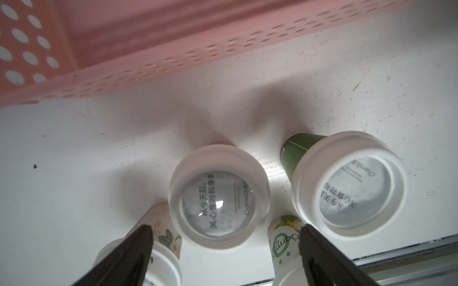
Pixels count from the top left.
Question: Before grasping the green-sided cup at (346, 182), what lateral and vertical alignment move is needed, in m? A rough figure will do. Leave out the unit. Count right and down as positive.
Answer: (+0.08, -0.02)

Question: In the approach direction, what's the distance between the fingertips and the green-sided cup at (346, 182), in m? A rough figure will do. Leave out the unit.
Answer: 0.02

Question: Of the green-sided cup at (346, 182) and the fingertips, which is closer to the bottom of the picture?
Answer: the fingertips

